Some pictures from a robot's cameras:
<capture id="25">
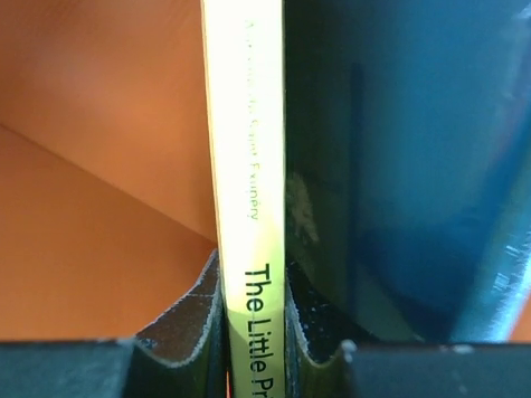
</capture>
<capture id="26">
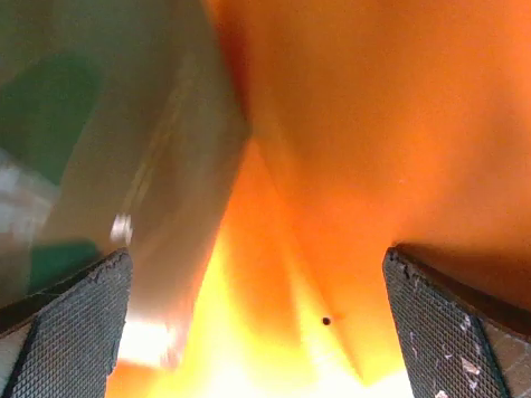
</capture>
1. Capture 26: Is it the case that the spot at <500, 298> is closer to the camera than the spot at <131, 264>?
yes
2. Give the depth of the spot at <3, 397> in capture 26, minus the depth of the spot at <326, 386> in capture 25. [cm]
2.9 cm
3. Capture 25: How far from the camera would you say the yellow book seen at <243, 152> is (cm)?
8.5 cm
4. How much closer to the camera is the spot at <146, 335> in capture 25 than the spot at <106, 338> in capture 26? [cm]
4.3 cm
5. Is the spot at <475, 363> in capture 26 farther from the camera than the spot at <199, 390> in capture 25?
yes
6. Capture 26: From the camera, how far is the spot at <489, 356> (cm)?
8.2 cm
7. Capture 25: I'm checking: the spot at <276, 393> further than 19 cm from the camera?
no
